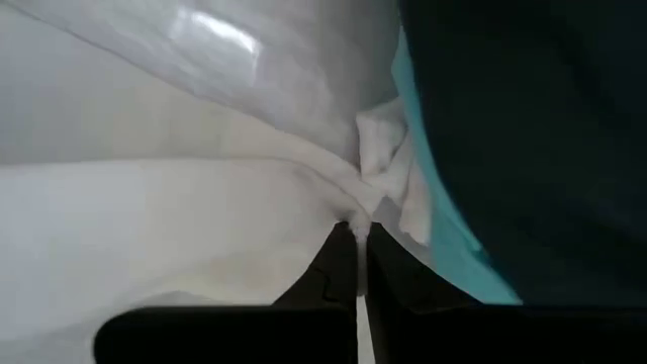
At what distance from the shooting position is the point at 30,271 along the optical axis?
183 millimetres

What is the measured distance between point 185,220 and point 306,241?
0.076 metres

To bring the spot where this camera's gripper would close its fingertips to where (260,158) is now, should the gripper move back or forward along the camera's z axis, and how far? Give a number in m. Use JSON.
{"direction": "forward", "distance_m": 0.098}

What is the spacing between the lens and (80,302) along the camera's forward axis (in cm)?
19.0

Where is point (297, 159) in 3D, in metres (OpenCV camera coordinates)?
(-0.018, -0.015, 0.210)

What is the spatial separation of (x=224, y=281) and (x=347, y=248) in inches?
5.87

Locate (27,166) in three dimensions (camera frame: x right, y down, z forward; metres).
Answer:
(-0.163, -0.009, 0.176)

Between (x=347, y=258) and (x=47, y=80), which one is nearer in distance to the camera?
(x=347, y=258)

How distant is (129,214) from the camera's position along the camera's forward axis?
7.56 inches

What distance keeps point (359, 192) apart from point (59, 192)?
176mm

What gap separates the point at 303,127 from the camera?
0.210 meters

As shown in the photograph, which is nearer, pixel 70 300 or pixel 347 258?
pixel 347 258

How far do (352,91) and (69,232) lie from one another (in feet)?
0.619

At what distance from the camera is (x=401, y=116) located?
20.1 centimetres

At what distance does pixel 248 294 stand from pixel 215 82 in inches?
5.24

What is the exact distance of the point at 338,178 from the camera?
214 mm

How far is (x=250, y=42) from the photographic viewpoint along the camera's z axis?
0.193 metres

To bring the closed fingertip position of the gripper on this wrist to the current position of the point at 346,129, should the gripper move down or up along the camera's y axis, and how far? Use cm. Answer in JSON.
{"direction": "up", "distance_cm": 5.4}

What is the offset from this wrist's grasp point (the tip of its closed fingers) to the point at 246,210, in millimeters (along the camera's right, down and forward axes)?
(-60, -1, 94)

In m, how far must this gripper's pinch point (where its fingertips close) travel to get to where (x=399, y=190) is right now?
0.104

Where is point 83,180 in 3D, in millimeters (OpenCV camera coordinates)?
(-139, -2, 185)

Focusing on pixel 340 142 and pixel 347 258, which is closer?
pixel 347 258

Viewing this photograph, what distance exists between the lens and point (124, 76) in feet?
0.592

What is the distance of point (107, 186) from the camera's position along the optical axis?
0.618ft

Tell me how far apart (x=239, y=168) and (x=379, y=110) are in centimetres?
9.5
